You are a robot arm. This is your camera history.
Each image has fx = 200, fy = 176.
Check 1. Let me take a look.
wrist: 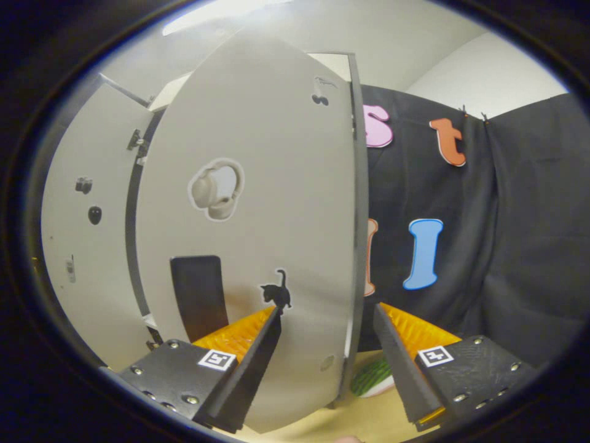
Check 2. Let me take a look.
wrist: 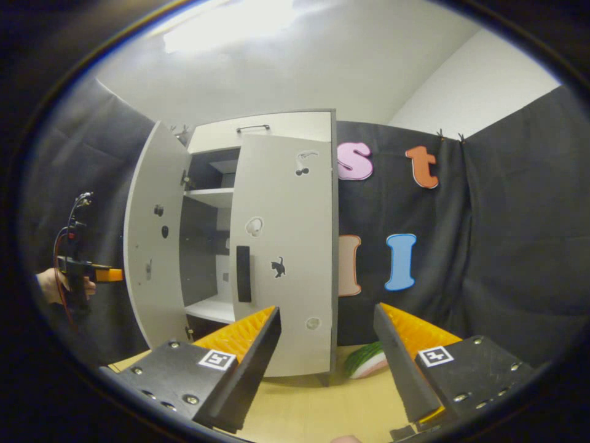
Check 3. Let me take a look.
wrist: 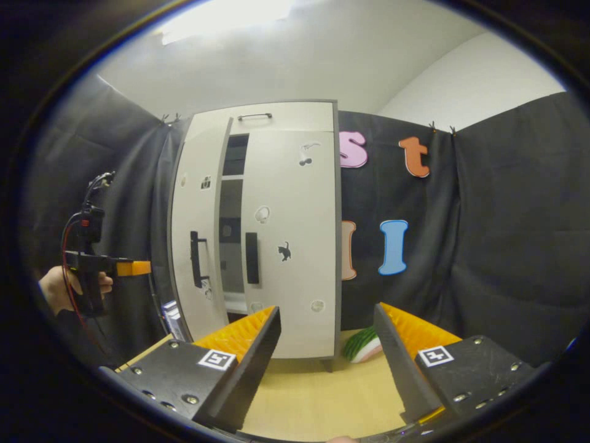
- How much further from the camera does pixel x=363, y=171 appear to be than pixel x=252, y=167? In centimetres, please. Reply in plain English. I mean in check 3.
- With pixel x=252, y=167 set to zero depth, pixel x=363, y=171 sits at 38 cm.
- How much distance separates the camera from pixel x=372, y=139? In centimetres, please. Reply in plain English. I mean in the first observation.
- The distance from the camera to pixel x=372, y=139 comes out to 65 cm.
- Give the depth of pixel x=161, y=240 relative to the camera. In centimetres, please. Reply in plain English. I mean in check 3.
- Relative to the camera, pixel x=161, y=240 sits at a depth of 78 cm.
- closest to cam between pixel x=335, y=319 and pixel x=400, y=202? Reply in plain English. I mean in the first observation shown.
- Of pixel x=335, y=319 and pixel x=400, y=202, the lower depth value goes to pixel x=335, y=319.
